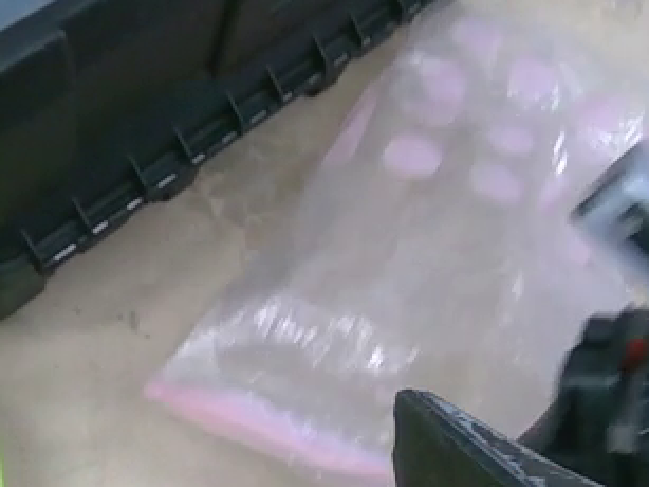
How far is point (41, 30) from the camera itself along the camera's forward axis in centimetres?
27.9

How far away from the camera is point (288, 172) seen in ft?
1.747

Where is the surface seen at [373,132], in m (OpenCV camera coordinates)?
(0.027, -0.067, 0.564)

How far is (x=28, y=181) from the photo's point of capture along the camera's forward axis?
321 mm

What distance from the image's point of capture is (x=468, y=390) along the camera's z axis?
50.8 centimetres

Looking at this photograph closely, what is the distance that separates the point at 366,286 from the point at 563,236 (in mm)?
133

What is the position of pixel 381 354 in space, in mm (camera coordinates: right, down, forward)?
(28, 59, 501)

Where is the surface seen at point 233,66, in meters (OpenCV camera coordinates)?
(-0.040, -0.075, 0.390)

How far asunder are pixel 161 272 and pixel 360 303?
110 millimetres

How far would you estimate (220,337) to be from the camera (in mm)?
476

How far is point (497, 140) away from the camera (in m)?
0.589

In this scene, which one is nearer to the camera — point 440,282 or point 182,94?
point 182,94

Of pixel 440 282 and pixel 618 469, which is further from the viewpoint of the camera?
pixel 440 282

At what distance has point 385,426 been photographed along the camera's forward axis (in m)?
0.484

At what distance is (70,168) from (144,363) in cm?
14.6

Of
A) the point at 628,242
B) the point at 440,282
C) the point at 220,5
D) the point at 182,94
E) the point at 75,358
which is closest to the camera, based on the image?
the point at 628,242

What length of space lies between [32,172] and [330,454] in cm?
22.6

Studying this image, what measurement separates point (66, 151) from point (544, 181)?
13.51 inches

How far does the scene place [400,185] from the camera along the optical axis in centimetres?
55.2

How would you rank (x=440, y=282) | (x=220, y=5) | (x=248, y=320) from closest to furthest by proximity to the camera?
(x=220, y=5)
(x=248, y=320)
(x=440, y=282)

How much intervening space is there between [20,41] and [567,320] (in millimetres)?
371

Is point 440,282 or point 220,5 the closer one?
point 220,5

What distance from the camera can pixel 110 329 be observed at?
458 millimetres
